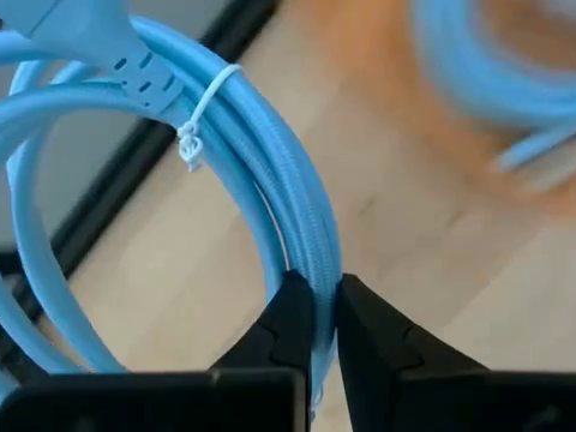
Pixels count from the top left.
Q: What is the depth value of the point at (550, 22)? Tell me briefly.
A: It's about 0.228m away.
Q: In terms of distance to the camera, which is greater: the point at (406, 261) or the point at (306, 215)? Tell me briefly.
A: The point at (406, 261), I'd say.
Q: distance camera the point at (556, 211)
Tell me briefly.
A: Its depth is about 0.230m.
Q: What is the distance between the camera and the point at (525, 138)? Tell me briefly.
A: I'd estimate 0.228m.
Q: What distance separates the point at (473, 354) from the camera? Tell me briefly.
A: It's 0.237m away.
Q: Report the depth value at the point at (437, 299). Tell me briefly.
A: About 0.241m.
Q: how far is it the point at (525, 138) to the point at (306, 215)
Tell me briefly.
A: Approximately 0.194m.
